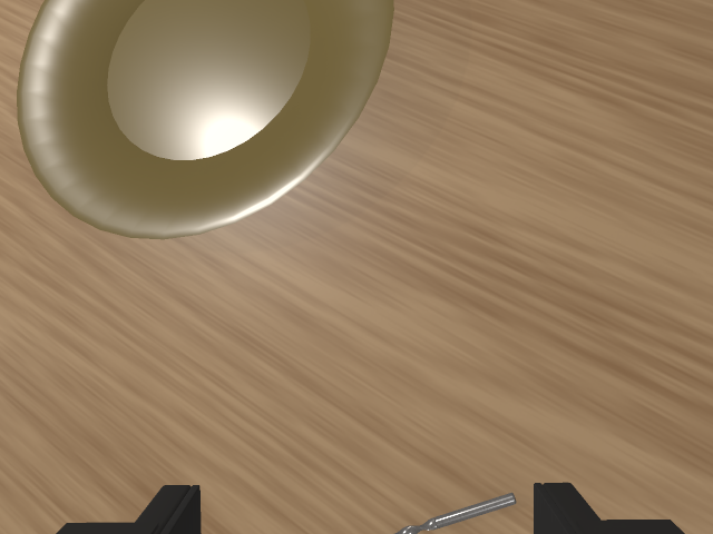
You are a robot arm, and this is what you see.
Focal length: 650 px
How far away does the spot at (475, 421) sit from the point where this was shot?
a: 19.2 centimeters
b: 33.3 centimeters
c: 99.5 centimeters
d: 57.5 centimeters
a
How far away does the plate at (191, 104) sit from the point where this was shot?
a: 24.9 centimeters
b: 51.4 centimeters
a
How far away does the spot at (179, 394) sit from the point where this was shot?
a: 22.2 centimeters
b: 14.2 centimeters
a
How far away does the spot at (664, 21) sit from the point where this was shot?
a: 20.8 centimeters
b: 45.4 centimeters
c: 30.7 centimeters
a
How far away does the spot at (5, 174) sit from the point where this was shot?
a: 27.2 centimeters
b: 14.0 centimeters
a
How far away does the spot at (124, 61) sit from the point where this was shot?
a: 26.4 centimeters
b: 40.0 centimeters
a
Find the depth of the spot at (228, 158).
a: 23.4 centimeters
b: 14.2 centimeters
a
